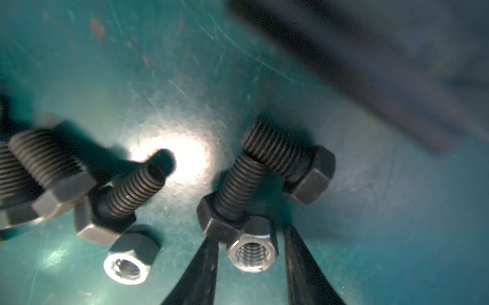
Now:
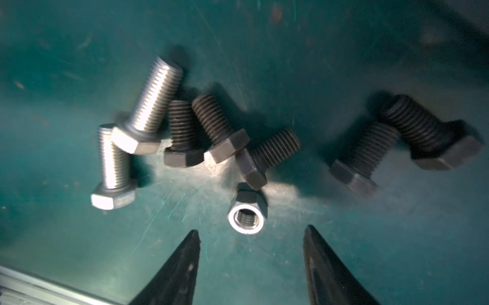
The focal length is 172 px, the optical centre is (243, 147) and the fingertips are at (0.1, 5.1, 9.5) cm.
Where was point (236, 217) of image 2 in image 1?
[116, 267]
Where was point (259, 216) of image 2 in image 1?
[137, 265]
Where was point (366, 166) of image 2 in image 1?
[229, 206]
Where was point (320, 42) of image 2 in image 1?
[160, 60]
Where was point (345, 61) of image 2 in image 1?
[195, 82]
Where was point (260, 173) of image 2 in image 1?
[102, 227]
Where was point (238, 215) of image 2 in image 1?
[118, 265]
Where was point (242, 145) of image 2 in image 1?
[79, 193]
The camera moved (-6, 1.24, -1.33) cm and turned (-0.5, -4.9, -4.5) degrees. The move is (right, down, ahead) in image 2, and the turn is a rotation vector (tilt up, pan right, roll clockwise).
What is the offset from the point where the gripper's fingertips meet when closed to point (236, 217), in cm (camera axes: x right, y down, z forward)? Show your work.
Match in image 1: (116, 267)
Lens distortion: small
Without the rotation = (116, 267) rotated by (0.5, 4.9, 4.5) degrees = (130, 249)
Shift in x = 130 − 236 = -106 px
Pixels from centre = 130 − 243 = -113 px
Depth = (focal length × move right − pixels from centre × move ahead) ÷ shift = (172 × (-6) − (-113) × (-1.33)) ÷ (-106) = (-1032 − 150.29) ÷ (-106) = -1182.29 ÷ (-106) = 11.2 cm
Right of the camera ≈ -0.4 cm
Down from the camera ≈ 4.2 cm
Offset = (right, down, depth) − fingertips = (-0.4, 4.2, 11.2) − (0.1, 5.1, 9.5) = (-0.5, -0.9, 1.7) cm
Between the fingers? no
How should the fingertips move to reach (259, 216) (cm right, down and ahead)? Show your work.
Match in image 1: (137, 265)
Lens distortion: small
Without the rotation = (137, 265) rotated by (0.5, 4.9, 4.5) degrees = (149, 250)
Shift in x = 149 − 259 = -110 px
Pixels from centre = 149 − 243 = -94 px
Depth = (focal length × move right − pixels from centre × move ahead) ÷ shift = (172 × (-6) − (-94) × (-1.33)) ÷ (-110) = (-1032 − 125.02) ÷ (-110) = -1157.02 ÷ (-110) = 10.5 cm
Right of the camera ≈ 1.0 cm
Down from the camera ≈ 4.0 cm
Offset = (right, down, depth) − fingertips = (1.0, 4.0, 10.5) − (0.1, 5.1, 9.5) = (0.9, -1.1, 1.0) cm
Between the fingers? maybe
